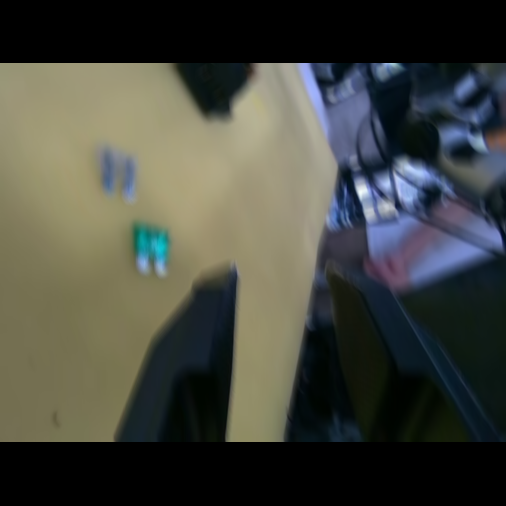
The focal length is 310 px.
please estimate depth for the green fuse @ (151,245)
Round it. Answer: 6 inches
